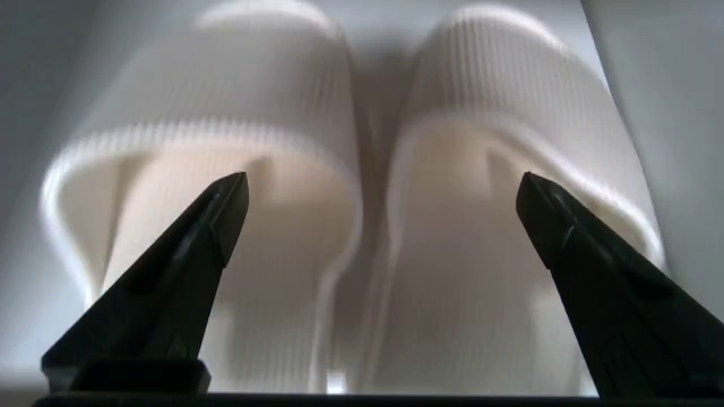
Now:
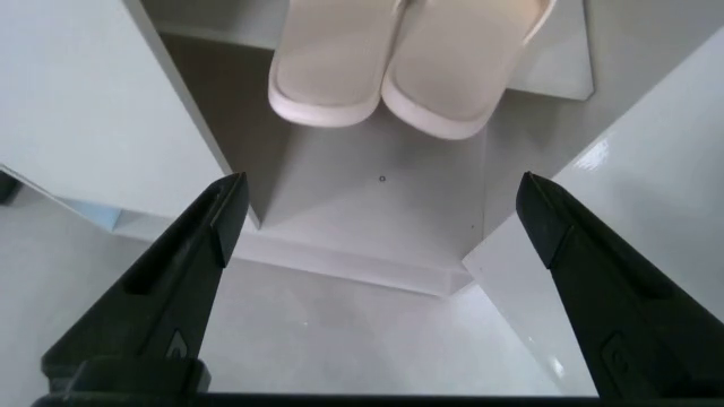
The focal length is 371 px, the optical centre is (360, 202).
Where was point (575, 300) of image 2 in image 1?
on the gripper
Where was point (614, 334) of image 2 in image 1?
on the gripper
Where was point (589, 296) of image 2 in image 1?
on the gripper
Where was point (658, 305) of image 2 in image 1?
on the gripper
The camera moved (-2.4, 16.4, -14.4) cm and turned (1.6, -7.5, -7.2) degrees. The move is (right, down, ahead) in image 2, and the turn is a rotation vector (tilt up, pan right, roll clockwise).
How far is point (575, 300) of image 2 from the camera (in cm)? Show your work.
Same point in image 1: it moves with the camera, so can't triangulate
Estimated depth ≈ 9.5 cm
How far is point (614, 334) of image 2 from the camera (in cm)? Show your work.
Same point in image 1: it moves with the camera, so can't triangulate
Estimated depth ≈ 8.0 cm
